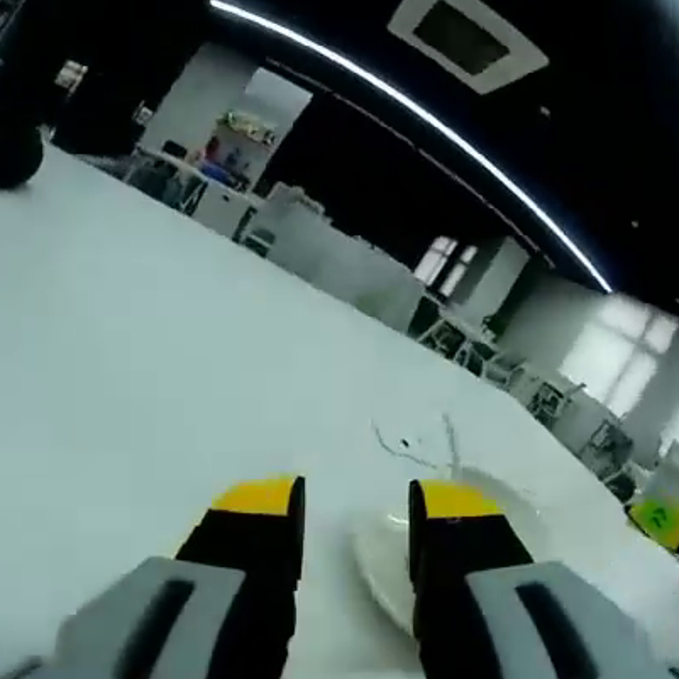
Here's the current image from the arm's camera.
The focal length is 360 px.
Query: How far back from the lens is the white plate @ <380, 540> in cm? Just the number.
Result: 20.6
